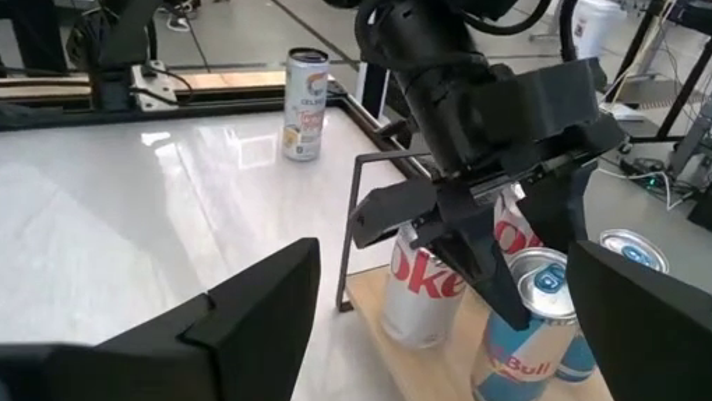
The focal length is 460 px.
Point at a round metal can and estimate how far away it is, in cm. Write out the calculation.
Position in the image: (423, 285)
Edge pixels: (388, 280), (461, 298)
Size in pixels = √((461 − 388)² + (298 − 280)²) = 75 px
Actual size ≈ 6.1 cm
Distance from the camera = focal length × actual size ÷ size in pixels = 460 × 6.1 ÷ 75 = 37.4 cm
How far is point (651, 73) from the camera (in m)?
4.069
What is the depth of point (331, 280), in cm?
51.4
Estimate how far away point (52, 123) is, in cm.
64.0
